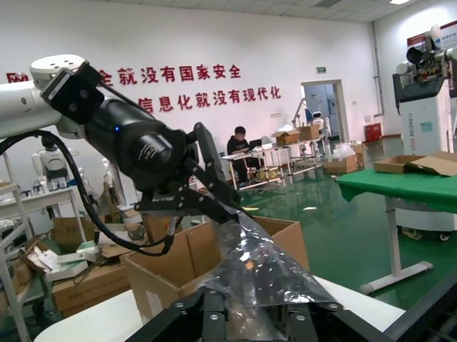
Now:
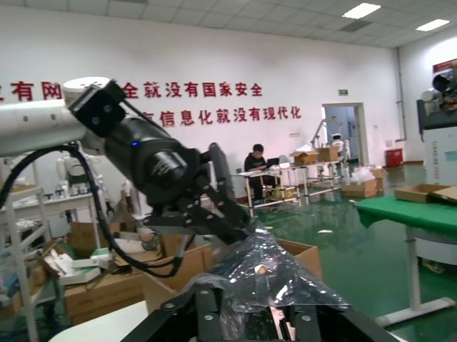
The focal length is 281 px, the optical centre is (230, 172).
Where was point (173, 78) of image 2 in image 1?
[148, 63]
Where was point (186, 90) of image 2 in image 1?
[163, 75]
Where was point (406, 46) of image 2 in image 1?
[381, 20]
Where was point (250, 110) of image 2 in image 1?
[229, 93]
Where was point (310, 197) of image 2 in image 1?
[294, 176]
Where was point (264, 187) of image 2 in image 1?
[248, 169]
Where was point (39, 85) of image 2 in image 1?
[5, 76]
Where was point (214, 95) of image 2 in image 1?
[192, 78]
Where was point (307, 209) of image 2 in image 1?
[291, 188]
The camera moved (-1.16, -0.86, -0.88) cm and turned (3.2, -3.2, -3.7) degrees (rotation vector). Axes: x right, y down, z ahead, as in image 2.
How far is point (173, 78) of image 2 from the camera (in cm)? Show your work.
Same point in image 1: (148, 63)
Lens distortion: small
With the camera's turn undone = (148, 63) rotated by (-3.2, 3.2, 3.7) degrees = (173, 78)
Parallax in x = 173 - 173 = 0 px, too small to triangulate
Depth ≈ 500.3 cm
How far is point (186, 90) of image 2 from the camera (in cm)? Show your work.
Same point in image 1: (163, 75)
Lens distortion: small
With the camera's turn undone = (163, 75) rotated by (-3.2, 3.2, 3.7) degrees = (186, 90)
Parallax in x = 186 - 186 = 0 px, too small to triangulate
Depth ≈ 510.6 cm
